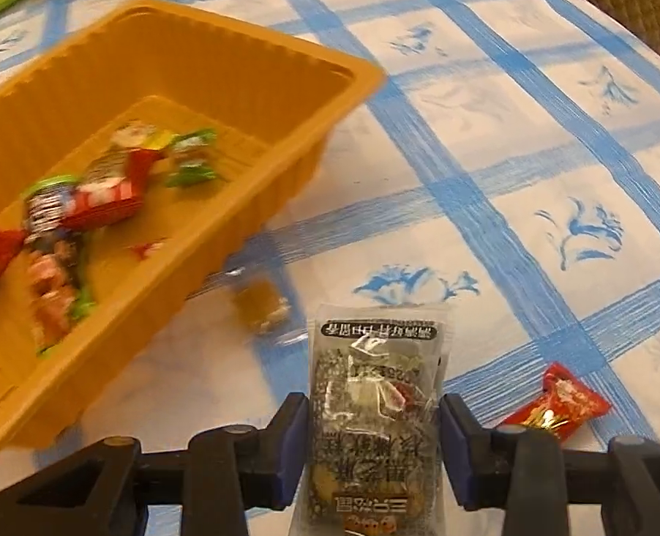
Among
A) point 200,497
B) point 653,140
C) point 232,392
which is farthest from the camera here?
point 653,140

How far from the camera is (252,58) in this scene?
11.95 inches

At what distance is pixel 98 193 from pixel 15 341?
90 mm

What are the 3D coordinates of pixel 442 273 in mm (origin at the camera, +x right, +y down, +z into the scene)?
(56, 3, 267)

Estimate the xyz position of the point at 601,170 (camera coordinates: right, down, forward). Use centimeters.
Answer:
(16.9, -6.2, 30.8)

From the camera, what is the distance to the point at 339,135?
33.4cm

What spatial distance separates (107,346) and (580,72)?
1.260 feet

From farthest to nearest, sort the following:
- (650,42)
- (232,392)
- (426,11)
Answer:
(650,42)
(426,11)
(232,392)

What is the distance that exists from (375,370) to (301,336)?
103 mm

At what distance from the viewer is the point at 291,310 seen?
25.7cm

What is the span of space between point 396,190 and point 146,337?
156mm

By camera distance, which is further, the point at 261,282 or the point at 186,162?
the point at 186,162

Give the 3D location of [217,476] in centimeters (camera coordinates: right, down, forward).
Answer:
(-1.8, 3.3, 8.1)

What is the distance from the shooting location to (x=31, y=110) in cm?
30.4

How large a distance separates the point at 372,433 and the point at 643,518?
88 millimetres

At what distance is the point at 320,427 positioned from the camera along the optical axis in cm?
14.5

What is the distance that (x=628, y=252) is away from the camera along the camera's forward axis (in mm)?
270

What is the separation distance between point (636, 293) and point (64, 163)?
0.358 m

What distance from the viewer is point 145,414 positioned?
227 mm

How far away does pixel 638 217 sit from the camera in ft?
0.936

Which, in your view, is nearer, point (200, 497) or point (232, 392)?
point (200, 497)

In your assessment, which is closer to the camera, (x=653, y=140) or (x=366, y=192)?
(x=366, y=192)

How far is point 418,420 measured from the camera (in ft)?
0.468
